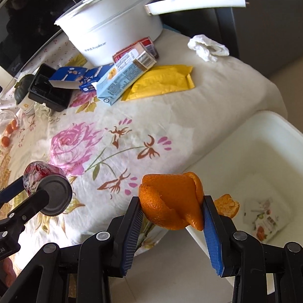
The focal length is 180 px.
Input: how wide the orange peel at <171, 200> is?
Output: approx. 4.1 cm
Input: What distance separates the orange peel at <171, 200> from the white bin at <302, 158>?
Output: approx. 25.7 cm
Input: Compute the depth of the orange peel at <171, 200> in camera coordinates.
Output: approx. 10.8 cm
